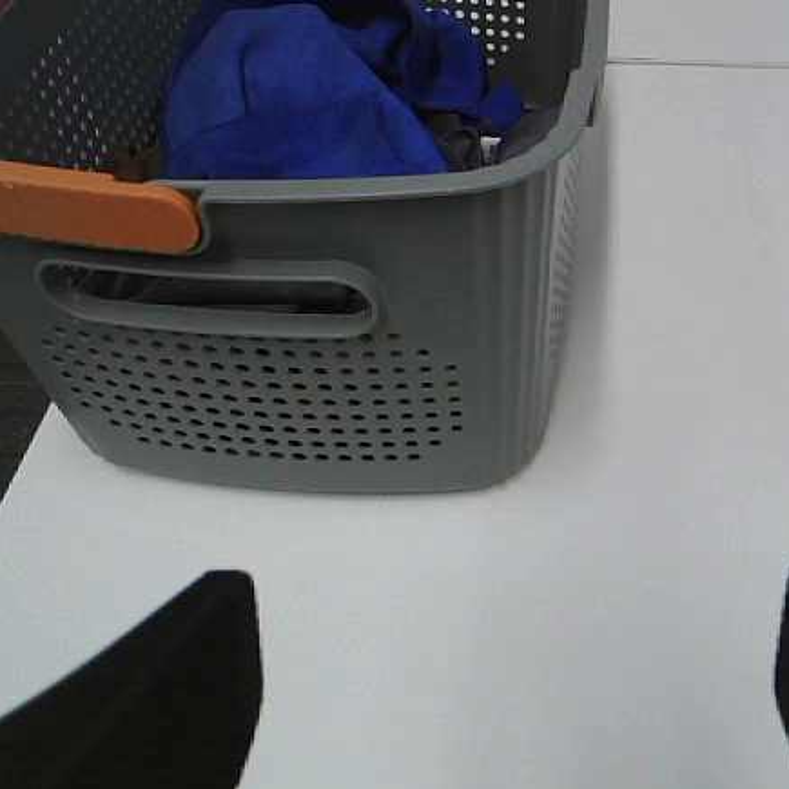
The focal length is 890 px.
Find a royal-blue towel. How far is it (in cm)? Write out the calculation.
Pixel: (311, 93)
Edges: (167, 89), (514, 89)
Apparent span = 514 - 167 = 347 px
Physical span ~ 21.0 cm
Depth = focal length * physical span / apparent span = 890 * 21.0 / 347 = 53.9 cm
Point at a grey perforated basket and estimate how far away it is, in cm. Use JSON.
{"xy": [303, 363], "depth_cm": 34.6}
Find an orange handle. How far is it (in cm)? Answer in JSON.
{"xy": [68, 200], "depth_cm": 28.2}
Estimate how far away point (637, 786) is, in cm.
34.7
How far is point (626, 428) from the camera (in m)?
0.457
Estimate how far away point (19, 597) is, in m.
0.400
